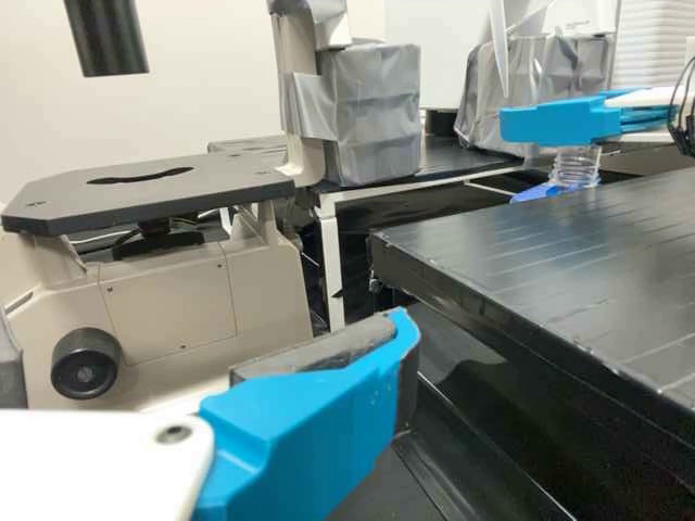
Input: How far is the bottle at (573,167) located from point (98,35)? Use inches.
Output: 14.0 inches
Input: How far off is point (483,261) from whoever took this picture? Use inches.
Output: 9.0 inches
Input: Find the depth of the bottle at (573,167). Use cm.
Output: 37.0 centimeters
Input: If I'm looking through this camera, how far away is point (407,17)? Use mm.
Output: 682 millimeters
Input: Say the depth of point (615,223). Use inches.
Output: 10.5 inches
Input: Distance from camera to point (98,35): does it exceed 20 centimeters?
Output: yes
